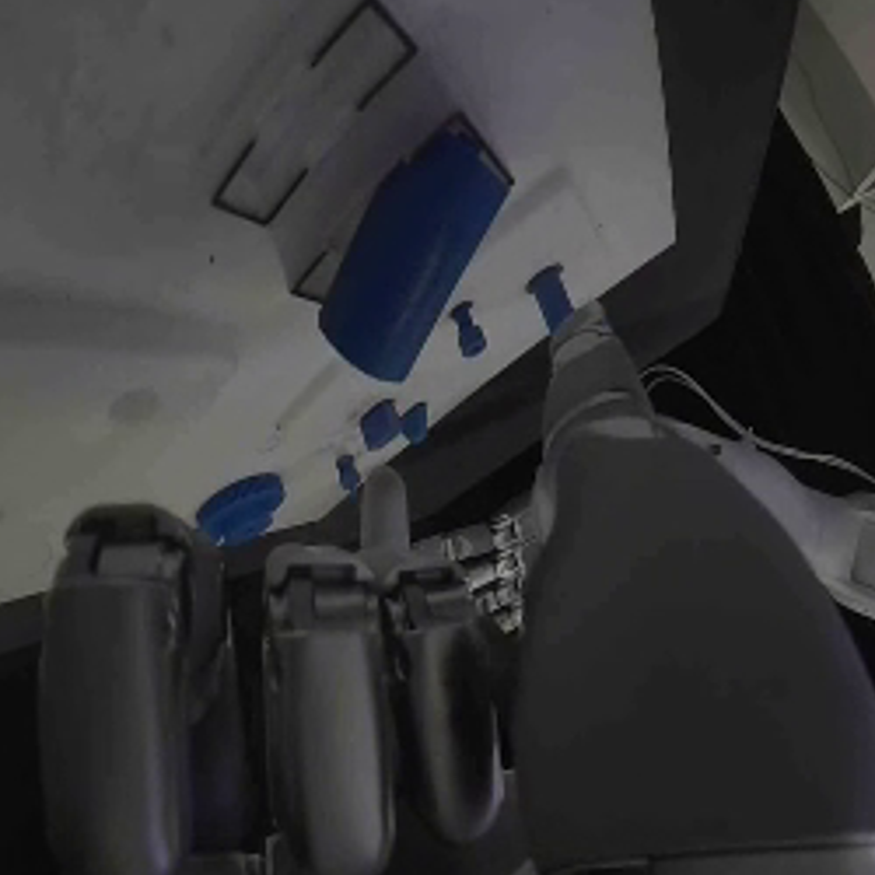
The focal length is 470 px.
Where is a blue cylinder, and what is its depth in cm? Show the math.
Pixel: (428, 222)
Opposite edges: (364, 220), (459, 272)
Size in the image = sqrt((459 - 364)**2 + (272 - 220)**2) = 108 px
Actual size ~ 2.9 cm
Depth = focal length * actual size / size in the image = 470 * 2.9 / 108 = 12.6 cm
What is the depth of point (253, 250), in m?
0.128
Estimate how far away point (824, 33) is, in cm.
82.1
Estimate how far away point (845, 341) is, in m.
1.034
